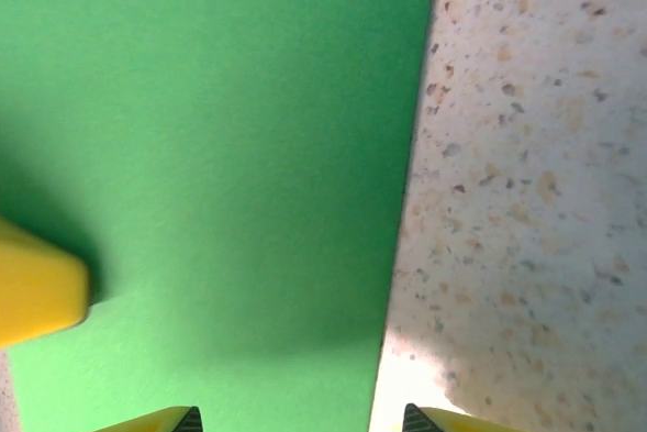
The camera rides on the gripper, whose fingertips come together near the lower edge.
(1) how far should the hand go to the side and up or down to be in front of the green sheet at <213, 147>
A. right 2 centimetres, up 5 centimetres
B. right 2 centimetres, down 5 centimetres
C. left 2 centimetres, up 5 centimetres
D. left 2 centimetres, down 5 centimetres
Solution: C
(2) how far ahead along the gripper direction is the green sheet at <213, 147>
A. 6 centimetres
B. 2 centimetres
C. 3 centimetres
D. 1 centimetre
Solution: C
